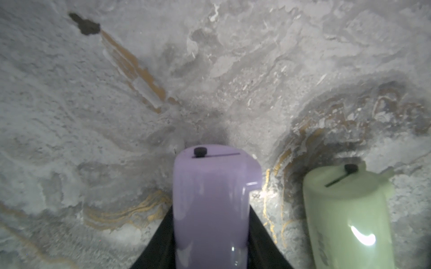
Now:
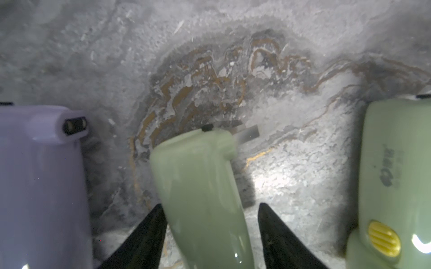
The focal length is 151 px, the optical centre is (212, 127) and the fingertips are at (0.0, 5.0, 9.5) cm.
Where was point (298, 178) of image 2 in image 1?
[400, 209]
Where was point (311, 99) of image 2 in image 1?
[421, 139]
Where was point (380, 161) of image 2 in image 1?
out of view
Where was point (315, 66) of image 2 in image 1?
[428, 111]
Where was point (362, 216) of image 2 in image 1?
out of view
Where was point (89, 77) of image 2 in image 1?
[244, 119]
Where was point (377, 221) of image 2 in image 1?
out of view
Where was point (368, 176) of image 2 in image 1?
out of view
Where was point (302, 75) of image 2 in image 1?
[416, 119]
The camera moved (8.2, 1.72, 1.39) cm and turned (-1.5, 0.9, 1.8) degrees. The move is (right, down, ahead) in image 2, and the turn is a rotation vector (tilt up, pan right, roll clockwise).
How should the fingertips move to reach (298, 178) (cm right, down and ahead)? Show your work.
In image 1: (400, 209)
Lens distortion: small
Without the rotation = (400, 209) rotated by (1.5, -0.9, -1.8) degrees = (394, 197)
Shift in x = 394 - 298 = 96 px
Pixels from centre = 394 - 212 = 182 px
Depth = (focal length * move right - pixels from centre * move ahead) / shift = (151 * 8.2 - 182 * 1.39) / 96 = (1238.2 - 252.98) / 96 = 985.22 / 96 = 10.3 cm
Right of the camera ~ 5.9 cm
Down from the camera ~ 3.3 cm
Offset = (right, down, depth) - fingertips = (5.9, 3.3, 10.3) - (0.0, 5.0, 9.5) = (5.9, -1.7, 0.8) cm
If I closed now, would that point be between the fingertips? no
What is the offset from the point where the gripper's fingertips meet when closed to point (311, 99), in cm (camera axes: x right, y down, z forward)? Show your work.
In image 1: (421, 139)
Lens distortion: small
Without the rotation = (421, 139) rotated by (1.5, -0.9, -1.8) degrees = (414, 128)
Shift in x = 414 - 311 = 103 px
Pixels from centre = 414 - 212 = 202 px
Depth = (focal length * move right - pixels from centre * move ahead) / shift = (151 * 8.2 - 202 * 1.39) / 103 = (1238.2 - 280.78) / 103 = 957.42 / 103 = 9.3 cm
Right of the camera = (x - centre x) * depth / focal length = (311 - 212) * 9.3 / 151 = 6.1 cm
Down from the camera = (y - centre y) * depth / focal length = (99 - 127) * 9.3 / 151 = -1.7 cm
Offset = (right, down, depth) - fingertips = (6.1, -1.7, 9.3) - (0.0, 5.0, 9.5) = (6.1, -6.7, -0.2) cm
If I closed now, would that point be between the fingertips? no
